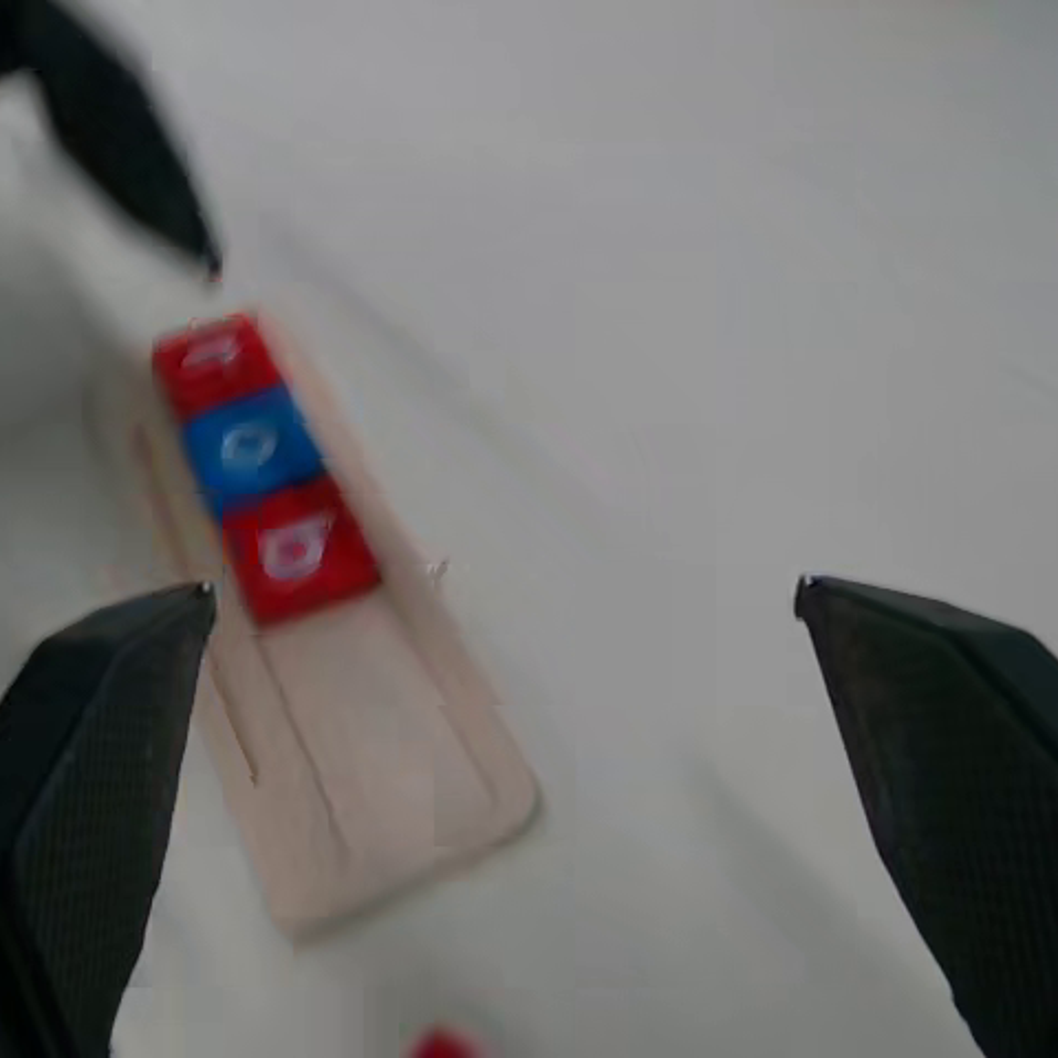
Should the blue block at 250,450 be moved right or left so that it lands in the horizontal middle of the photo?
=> right
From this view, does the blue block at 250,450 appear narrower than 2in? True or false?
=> true
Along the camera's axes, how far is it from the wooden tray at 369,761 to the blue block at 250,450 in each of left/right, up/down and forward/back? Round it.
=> left 1in, up 3in, forward 1in
